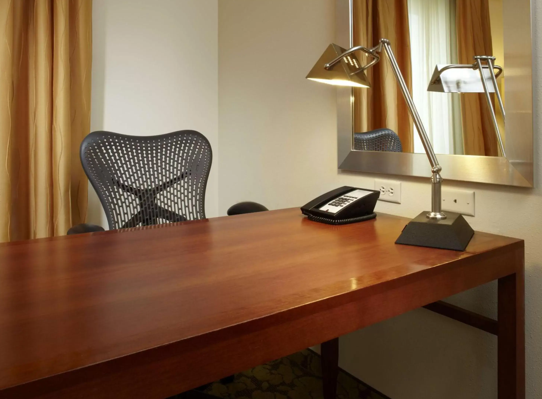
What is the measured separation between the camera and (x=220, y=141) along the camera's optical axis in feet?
9.19

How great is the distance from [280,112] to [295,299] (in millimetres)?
1595

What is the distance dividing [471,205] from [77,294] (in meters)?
1.11

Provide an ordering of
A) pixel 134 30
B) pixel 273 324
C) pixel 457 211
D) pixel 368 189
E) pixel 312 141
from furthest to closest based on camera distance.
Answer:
pixel 134 30 > pixel 312 141 > pixel 368 189 > pixel 457 211 > pixel 273 324

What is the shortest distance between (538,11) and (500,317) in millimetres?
807

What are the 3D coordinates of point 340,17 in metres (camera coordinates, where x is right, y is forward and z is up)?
(0.28, 1.73, 0.74)

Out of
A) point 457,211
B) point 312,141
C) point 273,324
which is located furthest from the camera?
point 312,141

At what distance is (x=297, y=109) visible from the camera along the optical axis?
2061 mm

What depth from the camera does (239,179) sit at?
260 centimetres

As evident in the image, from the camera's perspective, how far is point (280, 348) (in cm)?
67

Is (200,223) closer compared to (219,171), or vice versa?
(200,223)

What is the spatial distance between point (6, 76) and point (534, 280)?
87.4 inches

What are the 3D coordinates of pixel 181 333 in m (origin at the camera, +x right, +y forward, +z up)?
(-0.12, 0.58, -0.18)

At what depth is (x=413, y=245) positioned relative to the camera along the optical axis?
1.06m

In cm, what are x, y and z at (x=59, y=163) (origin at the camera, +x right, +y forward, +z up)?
(-104, 210, 18)

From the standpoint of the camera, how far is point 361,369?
176cm

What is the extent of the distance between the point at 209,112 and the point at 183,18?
59cm

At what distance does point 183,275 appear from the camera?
2.73 feet

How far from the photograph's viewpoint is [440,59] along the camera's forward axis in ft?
4.46

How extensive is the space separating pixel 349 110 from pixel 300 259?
0.94 metres

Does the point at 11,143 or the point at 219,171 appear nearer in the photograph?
the point at 11,143

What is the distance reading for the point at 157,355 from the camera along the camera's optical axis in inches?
21.7

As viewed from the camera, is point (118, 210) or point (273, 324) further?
point (118, 210)
